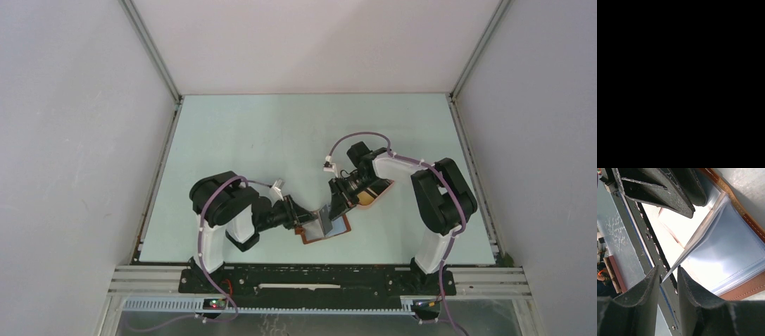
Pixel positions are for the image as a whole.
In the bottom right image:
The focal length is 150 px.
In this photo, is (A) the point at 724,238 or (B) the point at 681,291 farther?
(A) the point at 724,238

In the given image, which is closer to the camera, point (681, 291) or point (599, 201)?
point (681, 291)

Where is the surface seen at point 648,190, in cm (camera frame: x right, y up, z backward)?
(-3.5, 6.5, -15.9)

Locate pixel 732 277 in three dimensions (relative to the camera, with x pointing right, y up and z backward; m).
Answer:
(0.051, -0.026, -0.154)

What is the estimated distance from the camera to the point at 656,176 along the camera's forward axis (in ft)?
0.449

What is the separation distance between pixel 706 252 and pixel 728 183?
0.073 meters

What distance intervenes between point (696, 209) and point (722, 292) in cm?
9.8

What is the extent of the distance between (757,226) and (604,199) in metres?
0.496

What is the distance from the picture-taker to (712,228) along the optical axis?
0.153 m

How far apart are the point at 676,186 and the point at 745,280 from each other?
0.108 metres

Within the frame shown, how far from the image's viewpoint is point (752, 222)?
12.9cm

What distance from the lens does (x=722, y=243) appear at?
0.503 ft

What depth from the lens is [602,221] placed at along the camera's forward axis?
61.8 centimetres

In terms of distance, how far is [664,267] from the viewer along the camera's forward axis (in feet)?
0.964

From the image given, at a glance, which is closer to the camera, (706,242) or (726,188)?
(726,188)

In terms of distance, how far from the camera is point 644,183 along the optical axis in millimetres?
145

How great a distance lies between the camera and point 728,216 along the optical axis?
0.465ft
